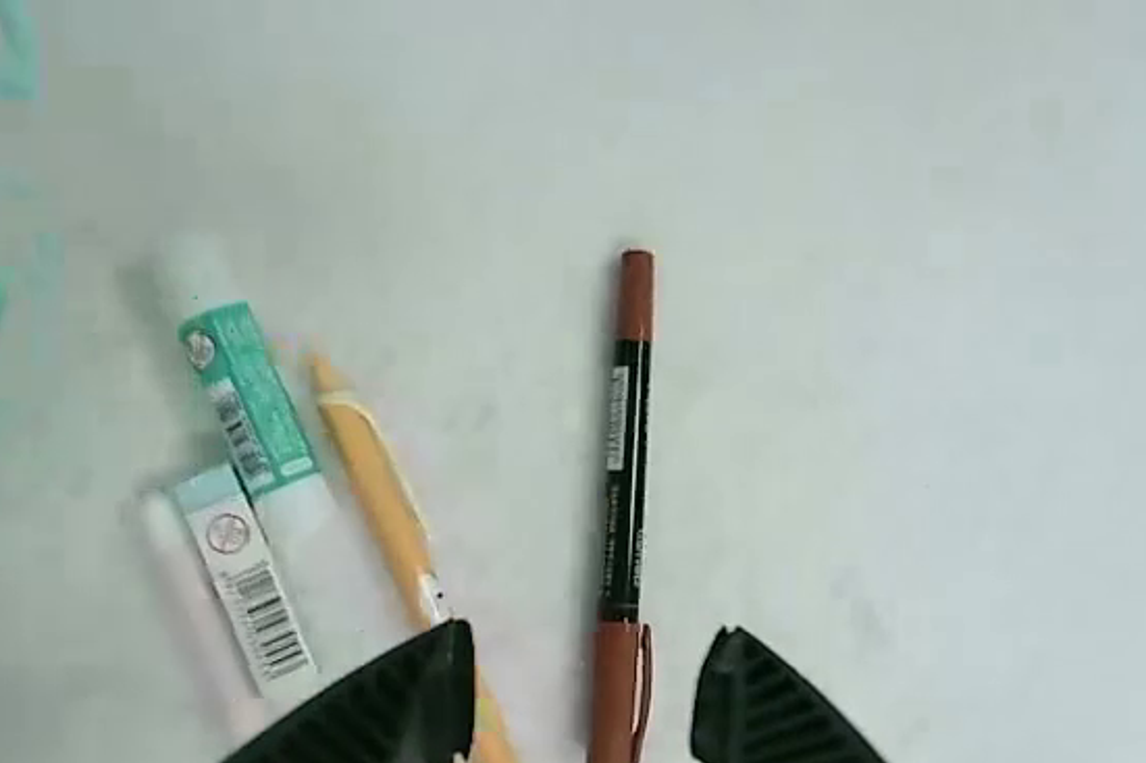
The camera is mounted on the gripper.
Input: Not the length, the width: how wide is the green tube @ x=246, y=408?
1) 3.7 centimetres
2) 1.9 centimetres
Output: 2
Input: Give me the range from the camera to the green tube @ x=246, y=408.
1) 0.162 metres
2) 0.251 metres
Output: 2
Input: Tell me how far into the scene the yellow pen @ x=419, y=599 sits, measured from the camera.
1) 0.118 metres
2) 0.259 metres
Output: 2
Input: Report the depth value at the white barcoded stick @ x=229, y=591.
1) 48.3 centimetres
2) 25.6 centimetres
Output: 2
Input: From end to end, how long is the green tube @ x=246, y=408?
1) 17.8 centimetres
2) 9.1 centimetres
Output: 2
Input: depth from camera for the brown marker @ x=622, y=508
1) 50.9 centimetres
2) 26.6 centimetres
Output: 2
